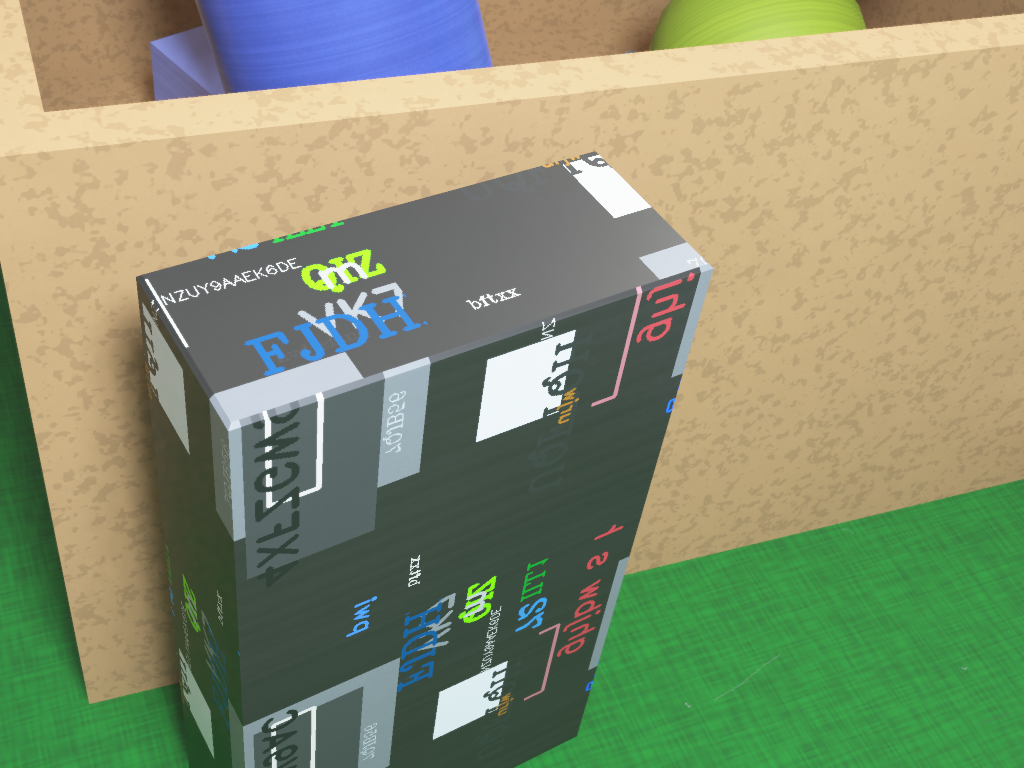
(1) Which is the more distant of the box seen at (x=413, y=467) and the point at (x=942, y=389)?
(A) the point at (x=942, y=389)
(B) the box seen at (x=413, y=467)
Solution: A
(2) Check the photo: how much farther is the point at (x=870, y=148) than the point at (x=439, y=173)?
(A) 3.9 cm
(B) 7.9 cm
(C) 1.9 cm
(D) 15.9 cm
Solution: A
(3) Which one's further back, the point at (x=741, y=6) or the point at (x=167, y=517)?
(A) the point at (x=167, y=517)
(B) the point at (x=741, y=6)
Solution: B
(4) Distance from the point at (x=942, y=389) to the box seen at (x=413, y=467)?
(A) 37.3 cm
(B) 121.2 cm
(C) 20.7 cm
(D) 67.2 cm
Solution: C
(5) How far is the point at (x=540, y=157) from me, looking through this camera?
(A) 26.5 cm
(B) 131.2 cm
(C) 77.0 cm
(D) 45.1 cm
Solution: A
